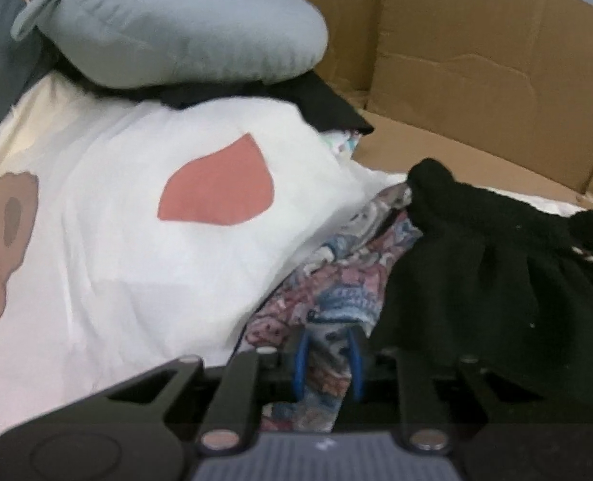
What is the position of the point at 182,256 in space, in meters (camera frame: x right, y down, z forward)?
(-0.061, 0.008, 0.182)

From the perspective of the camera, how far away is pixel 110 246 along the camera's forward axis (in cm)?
18.1

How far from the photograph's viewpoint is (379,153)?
35.7 cm

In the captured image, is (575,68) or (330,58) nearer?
(575,68)

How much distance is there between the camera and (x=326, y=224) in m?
0.216

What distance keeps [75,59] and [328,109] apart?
0.240 metres

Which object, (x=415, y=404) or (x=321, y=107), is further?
(x=321, y=107)

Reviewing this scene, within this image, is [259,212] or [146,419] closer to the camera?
[146,419]

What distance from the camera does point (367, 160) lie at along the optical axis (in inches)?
13.65

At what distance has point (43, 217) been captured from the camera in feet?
0.621

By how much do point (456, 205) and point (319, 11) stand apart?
0.856 feet

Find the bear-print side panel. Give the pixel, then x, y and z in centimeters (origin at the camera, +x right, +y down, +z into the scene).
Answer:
[329,297], at (1.5, 2.6, 16.1)

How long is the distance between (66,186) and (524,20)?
43.9 centimetres

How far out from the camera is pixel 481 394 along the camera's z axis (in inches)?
2.76

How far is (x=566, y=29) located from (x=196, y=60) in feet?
1.192

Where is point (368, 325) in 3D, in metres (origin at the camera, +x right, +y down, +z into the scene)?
(0.033, 0.040, 0.161)

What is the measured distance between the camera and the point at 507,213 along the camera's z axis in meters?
0.215

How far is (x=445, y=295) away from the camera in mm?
173

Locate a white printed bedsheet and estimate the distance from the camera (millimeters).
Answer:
[103, 278], 174 millimeters
